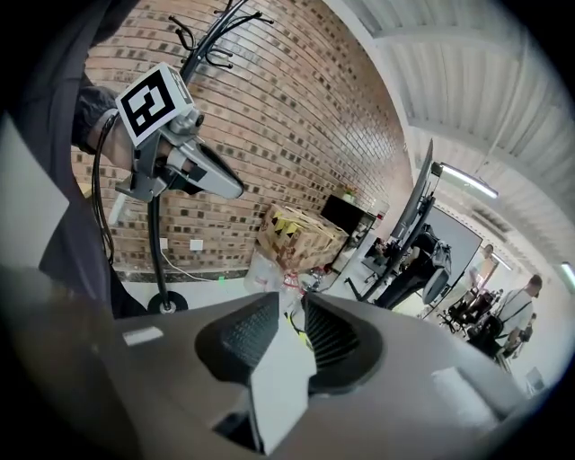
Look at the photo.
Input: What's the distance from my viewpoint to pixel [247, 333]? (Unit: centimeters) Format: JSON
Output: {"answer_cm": 7}
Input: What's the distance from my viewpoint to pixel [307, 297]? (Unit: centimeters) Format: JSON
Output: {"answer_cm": 10}
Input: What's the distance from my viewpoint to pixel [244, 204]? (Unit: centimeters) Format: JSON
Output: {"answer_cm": 91}
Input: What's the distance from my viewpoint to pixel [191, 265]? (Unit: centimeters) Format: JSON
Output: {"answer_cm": 91}
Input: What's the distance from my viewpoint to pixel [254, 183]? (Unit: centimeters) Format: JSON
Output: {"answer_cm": 86}
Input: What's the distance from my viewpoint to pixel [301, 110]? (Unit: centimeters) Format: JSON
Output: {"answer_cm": 73}
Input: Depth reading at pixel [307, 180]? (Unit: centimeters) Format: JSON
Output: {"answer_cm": 107}
